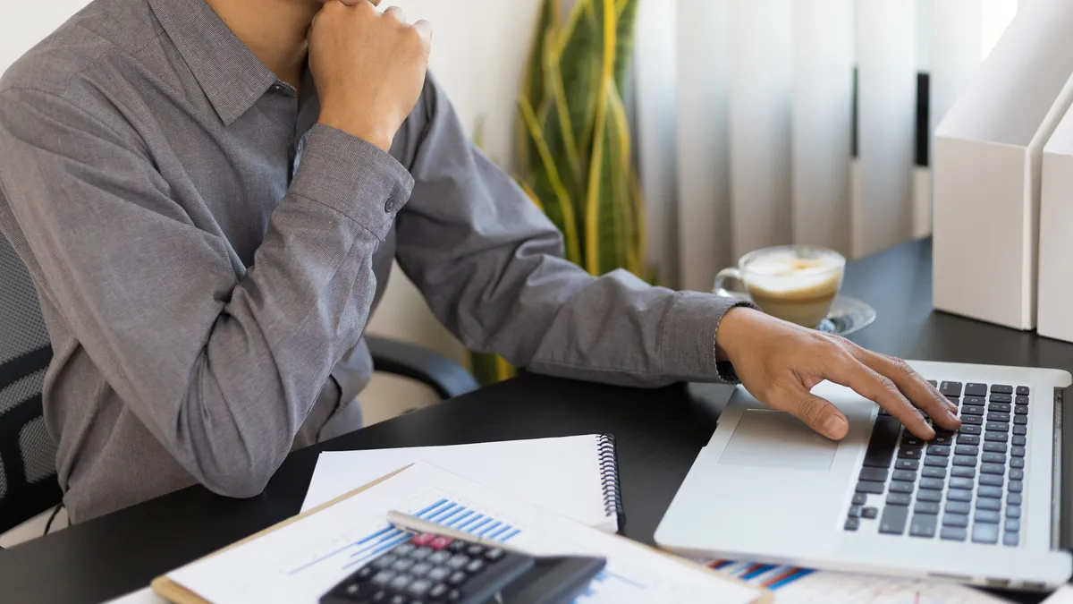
<question>Depth estimate for the wooden clipboard, please. Report lengths in centimeters.</question>
<answer>83.1 cm</answer>
<question>depth from camera for the laptop keyboard
Report lengths in centimeters.</question>
<answer>90.9 cm</answer>
<question>In this picture, how far from the camera is the calculator? Report lengths in centimeters.</question>
<answer>81.0 cm</answer>
<question>How far is the spiral notebook from where the picture was taken? Report lengths in centimeters.</question>
<answer>97.7 cm</answer>
<question>How long would a straight line from the laptop keyboard at (x=950, y=472) to the spiral notebook at (x=501, y=470) be? Report lengths in centimeters.</question>
<answer>25.0 cm</answer>
<question>Please identify which of the spot at pixel (x=916, y=489) and the spot at pixel (x=417, y=425) is nearest the camera.</question>
<answer>the spot at pixel (x=916, y=489)</answer>
